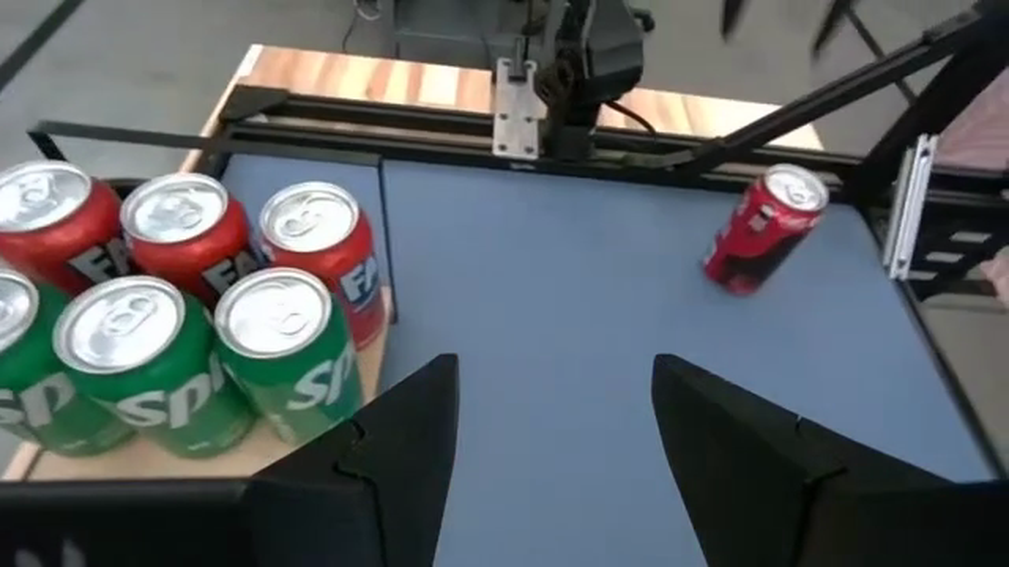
Would the red Coca-Cola can near (776, 214) need a longer hook than the green can near (134, 331) to pull it in to the camera? Yes.
If a scanner read this picture from top to bottom, which of the green can near (134, 331) or the red Coca-Cola can near (776, 214) would get scanned first? The red Coca-Cola can.
Would pulling the red Coca-Cola can near (776, 214) toward the green can near (134, 331) mean dragging it to the right in the image? No.
Rejecting the object shown higher in the frame, which of the red Coca-Cola can near (776, 214) or the green can near (134, 331) would be chosen? The green can.
If this photo were mirrored by mistake, on which side of the red Coca-Cola can near (776, 214) would the green can near (134, 331) appear, right or left? Right.
Towing the green can near (134, 331) and the red Coca-Cola can near (776, 214) away from the lens together, is the red Coca-Cola can near (776, 214) the trailing one? No.
